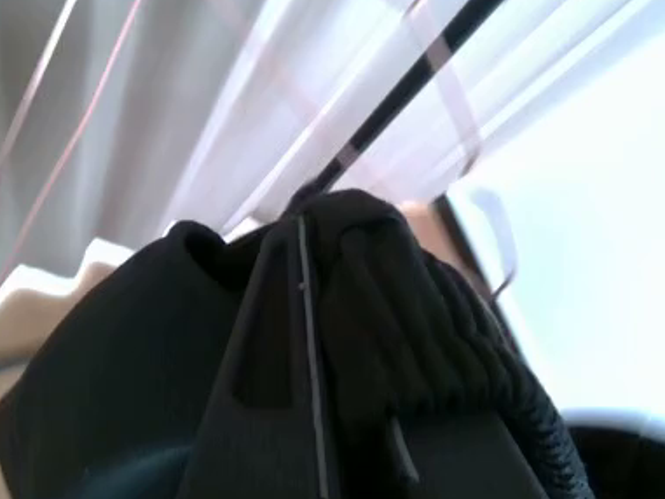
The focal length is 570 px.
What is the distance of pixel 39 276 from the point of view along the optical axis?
1.25 meters

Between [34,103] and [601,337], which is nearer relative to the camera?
[34,103]

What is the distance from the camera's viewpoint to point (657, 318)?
1.41m

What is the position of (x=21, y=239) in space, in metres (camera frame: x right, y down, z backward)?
(-0.604, -0.019, -1.062)

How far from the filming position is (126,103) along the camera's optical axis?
0.84m

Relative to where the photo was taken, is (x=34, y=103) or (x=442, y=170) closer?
(x=34, y=103)

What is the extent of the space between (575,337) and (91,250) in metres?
1.26

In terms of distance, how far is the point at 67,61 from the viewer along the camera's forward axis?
702mm

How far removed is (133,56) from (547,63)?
2.852 feet

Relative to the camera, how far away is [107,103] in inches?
32.28

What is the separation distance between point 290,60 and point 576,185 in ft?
3.03

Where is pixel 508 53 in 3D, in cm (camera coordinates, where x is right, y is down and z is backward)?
(33.3, -37.6, -113.0)

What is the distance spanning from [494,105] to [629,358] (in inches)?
28.46

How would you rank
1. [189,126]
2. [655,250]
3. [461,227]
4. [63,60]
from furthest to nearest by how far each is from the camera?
[461,227] → [655,250] → [189,126] → [63,60]

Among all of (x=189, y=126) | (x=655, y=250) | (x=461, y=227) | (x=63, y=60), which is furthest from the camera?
(x=461, y=227)

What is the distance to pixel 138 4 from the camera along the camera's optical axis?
0.67 meters

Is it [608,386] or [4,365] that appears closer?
[4,365]

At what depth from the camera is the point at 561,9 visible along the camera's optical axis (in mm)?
1047

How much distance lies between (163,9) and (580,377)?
4.673 feet

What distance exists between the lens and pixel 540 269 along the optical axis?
164.2 cm

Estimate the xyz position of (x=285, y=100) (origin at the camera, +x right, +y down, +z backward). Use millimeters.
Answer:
(-84, -259, -992)

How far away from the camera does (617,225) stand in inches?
56.73

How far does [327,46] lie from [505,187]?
37.14 inches
